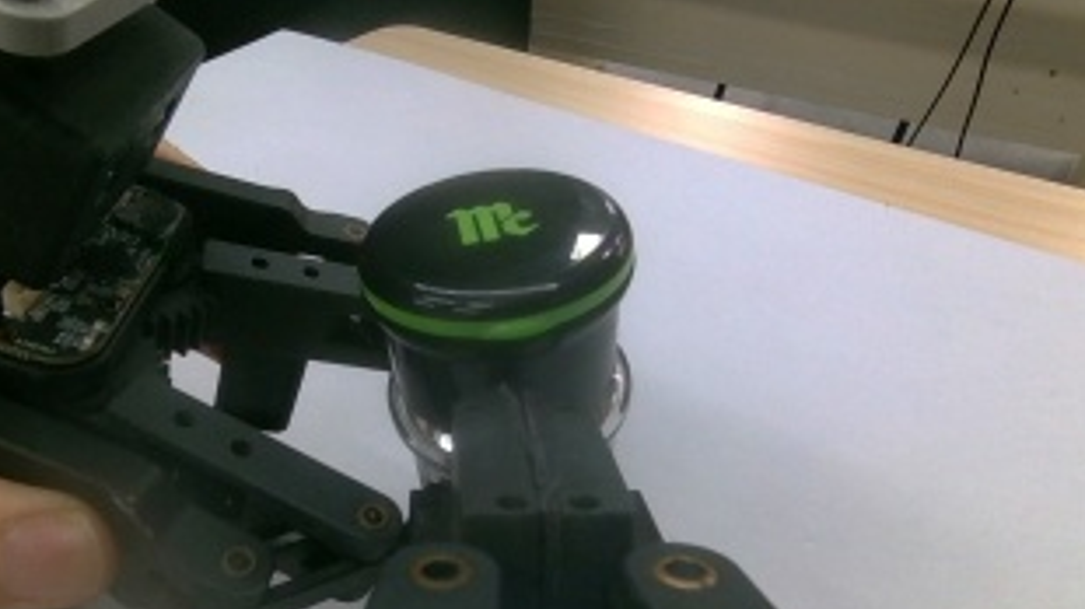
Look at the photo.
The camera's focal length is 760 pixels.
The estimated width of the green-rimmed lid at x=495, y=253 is 4 cm.
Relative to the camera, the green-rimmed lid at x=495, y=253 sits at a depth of 11 cm.
